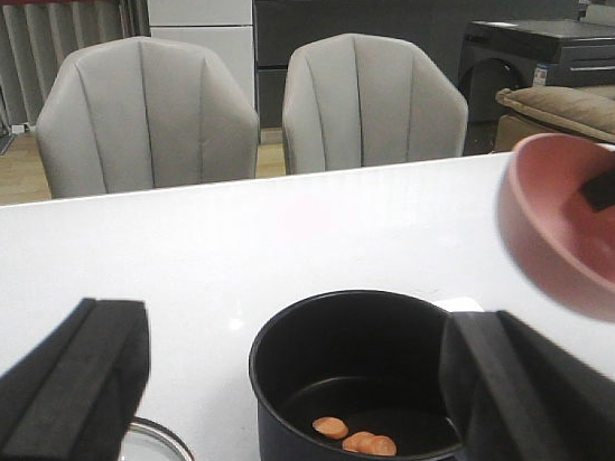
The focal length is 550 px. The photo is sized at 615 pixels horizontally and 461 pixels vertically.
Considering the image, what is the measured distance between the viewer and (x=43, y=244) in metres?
0.700

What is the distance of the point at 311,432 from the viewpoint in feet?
1.427

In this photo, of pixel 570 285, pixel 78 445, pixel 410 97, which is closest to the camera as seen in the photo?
pixel 78 445

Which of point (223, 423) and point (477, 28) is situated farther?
point (477, 28)

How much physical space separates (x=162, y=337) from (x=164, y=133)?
869 millimetres

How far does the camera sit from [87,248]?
0.694 meters

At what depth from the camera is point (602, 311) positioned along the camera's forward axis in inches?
11.58

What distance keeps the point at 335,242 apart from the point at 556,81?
161.2cm

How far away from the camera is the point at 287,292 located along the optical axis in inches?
24.03

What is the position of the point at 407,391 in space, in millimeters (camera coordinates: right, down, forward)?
(83, 133, 465)

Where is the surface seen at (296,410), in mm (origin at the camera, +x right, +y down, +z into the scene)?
(-9, 146, 454)

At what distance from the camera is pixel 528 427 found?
0.081 m

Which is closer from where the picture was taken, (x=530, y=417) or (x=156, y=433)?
(x=530, y=417)

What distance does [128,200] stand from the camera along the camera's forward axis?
32.49 inches

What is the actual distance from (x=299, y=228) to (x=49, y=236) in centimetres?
32.9

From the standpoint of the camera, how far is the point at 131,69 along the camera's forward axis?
4.167ft

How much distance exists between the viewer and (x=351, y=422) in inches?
17.48

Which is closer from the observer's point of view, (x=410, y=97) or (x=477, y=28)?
(x=410, y=97)

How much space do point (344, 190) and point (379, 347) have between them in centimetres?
43.4

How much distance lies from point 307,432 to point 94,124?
39.87 inches

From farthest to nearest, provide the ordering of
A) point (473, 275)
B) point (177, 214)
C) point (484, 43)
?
point (484, 43)
point (177, 214)
point (473, 275)

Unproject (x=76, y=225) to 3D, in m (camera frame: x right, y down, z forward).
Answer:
(-0.316, -0.007, 0.750)

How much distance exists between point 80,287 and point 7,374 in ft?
1.900
